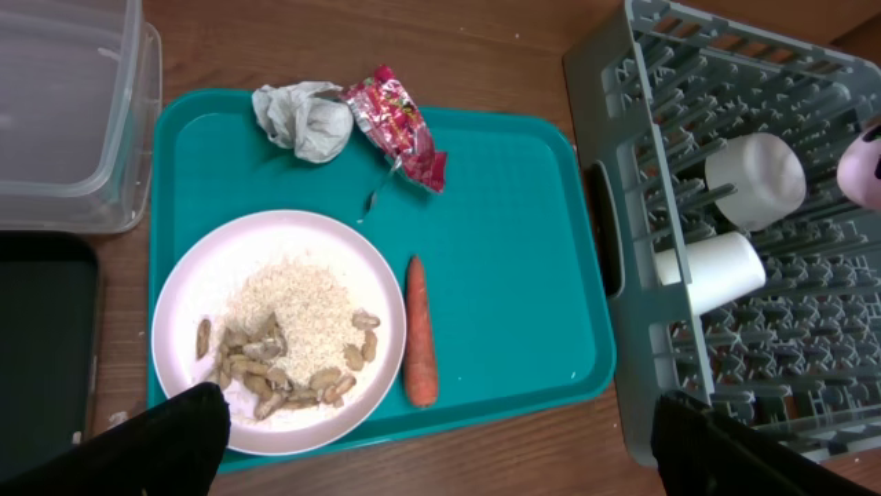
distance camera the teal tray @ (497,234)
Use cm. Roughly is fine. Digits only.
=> 46
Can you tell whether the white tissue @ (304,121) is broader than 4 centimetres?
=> Yes
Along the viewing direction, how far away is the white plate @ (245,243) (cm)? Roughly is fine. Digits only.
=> 36
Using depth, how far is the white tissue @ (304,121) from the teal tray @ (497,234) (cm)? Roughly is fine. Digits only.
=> 21
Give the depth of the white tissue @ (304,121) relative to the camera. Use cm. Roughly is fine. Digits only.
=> 36
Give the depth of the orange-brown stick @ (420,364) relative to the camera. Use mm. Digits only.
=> 372
